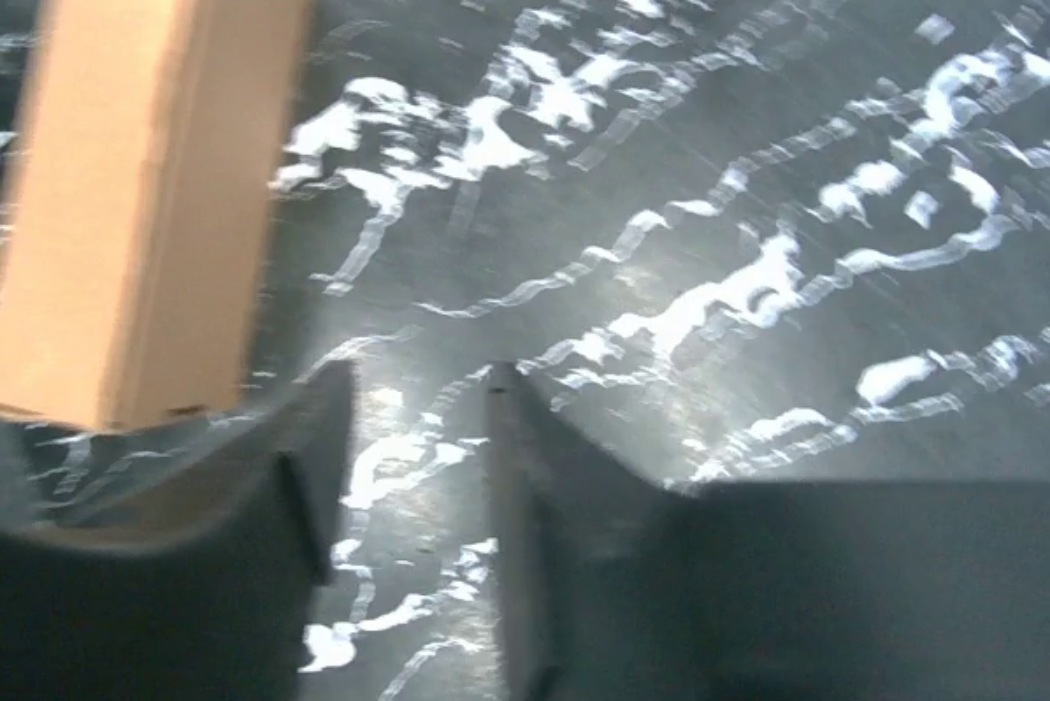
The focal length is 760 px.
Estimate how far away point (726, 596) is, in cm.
3.1
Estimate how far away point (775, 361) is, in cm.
28.6
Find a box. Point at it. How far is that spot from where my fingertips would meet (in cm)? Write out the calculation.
Where the fingertips would meet: at (414, 377), depth ≈ 14.9 cm
Box: at (130, 157), depth ≈ 22.5 cm
Forward = object depth - fingertip depth = 22.5 - 14.9 = 7.6 cm
Right of the fingertips ≈ -8.8 cm
Down from the fingertips ≈ -5.6 cm
Distance = √(forward² + right² + down²) = √(7.6² + (-8.8)² + (-5.6)²) = 12.9 cm
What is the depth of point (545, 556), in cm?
4.6
